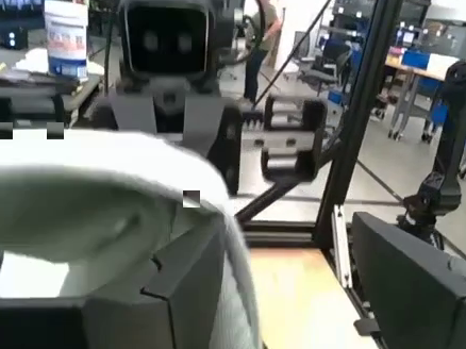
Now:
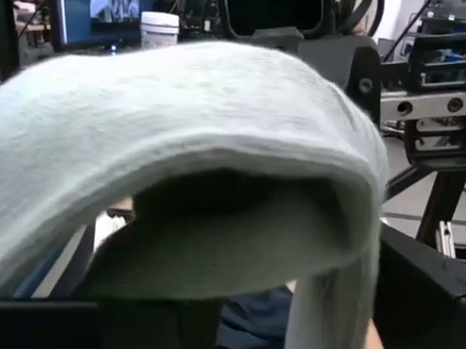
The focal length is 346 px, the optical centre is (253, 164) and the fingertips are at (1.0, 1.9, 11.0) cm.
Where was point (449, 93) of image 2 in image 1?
[289, 132]
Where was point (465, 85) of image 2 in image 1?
[300, 127]
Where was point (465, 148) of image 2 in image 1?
[299, 168]
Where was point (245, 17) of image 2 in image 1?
[145, 62]
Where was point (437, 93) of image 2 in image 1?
[282, 131]
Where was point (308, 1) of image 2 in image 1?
[195, 54]
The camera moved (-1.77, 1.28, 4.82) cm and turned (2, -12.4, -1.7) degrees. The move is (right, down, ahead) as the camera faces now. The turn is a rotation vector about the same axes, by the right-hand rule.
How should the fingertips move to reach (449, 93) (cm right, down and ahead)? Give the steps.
In image 1: (289, 132)
Lens distortion: small
With the camera's turn undone = (289, 132) rotated by (-2, 12.4, 1.7) degrees = (368, 145)
Disparity in x = 368 - 449 = -81 px
Pixels from centre = 368 - 253 = 115 px
Depth = (focal length × move right - pixels from centre × move ahead) / disparity = (346 × (-1.77) - 115 × 4.82) / (-81) = (-612.42 - 554.3) / (-81) = -1166.72 / (-81) = 14.4 cm
Right of the camera = (x - centre x) × depth / focal length = (449 - 253) × 14.4 / 346 = 8.2 cm
Down from the camera = (y - centre y) × depth / focal length = (93 - 164) × 14.4 / 346 = -3.0 cm
From the fingertips = (right, down, depth) - fingertips = (8.2, -3.0, 14.4) - (1.0, 1.9, 11.0) = (7.2, -4.9, 3.4) cm
Between the fingers? no
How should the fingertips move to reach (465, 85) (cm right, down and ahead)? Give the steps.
In image 1: (300, 127)
Lens distortion: small
With the camera's turn undone = (300, 127) rotated by (-2, 12.4, 1.7) degrees = (381, 140)
Disparity in x = 381 - 465 = -84 px
Pixels from centre = 381 - 253 = 128 px
Depth = (focal length × move right - pixels from centre × move ahead) / disparity = (346 × (-1.77) - 128 × 4.82) / (-84) = (-612.42 - 616.96) / (-84) = -1229.38 / (-84) = 14.6 cm
Right of the camera = (x - centre x) × depth / focal length = (465 - 253) × 14.6 / 346 = 8.9 cm
Down from the camera = (y - centre y) × depth / focal length = (85 - 164) × 14.6 / 346 = -3.3 cm
From the fingertips = (right, down, depth) - fingertips = (8.9, -3.3, 14.6) - (1.0, 1.9, 11.0) = (7.9, -5.2, 3.6) cm
Between the fingers? no
